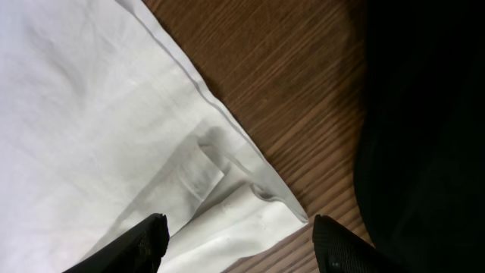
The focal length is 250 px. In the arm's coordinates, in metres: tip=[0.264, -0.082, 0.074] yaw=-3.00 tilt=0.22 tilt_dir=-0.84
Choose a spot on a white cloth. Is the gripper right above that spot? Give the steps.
White cloth: at (126, 147)
Going straight down, the gripper lands at: (255, 155)
Gap right in the image ≈ -0.100 m
Gap up in the image ≈ 0.001 m
Image right, in the arm's axes = (cos(yaw), sin(yaw)) = (cos(-3.00), sin(-3.00)) = (-0.990, -0.141)
Image up, in the arm's axes = (-sin(yaw), cos(yaw)) = (0.141, -0.990)
Move = gap right × image right + gap up × image up = -0.100 × (-0.990, -0.141) + 0.001 × (0.141, -0.990) = (0.099, 0.013) m
New position = tip + move = (0.264, -0.082) + (0.099, 0.013) = (0.363, -0.069) m
Distance to move = √(0.099² + 0.013²) = 0.100 m
Lined up (within 0.02 m)? 0.100 ≥ 0.02, so no
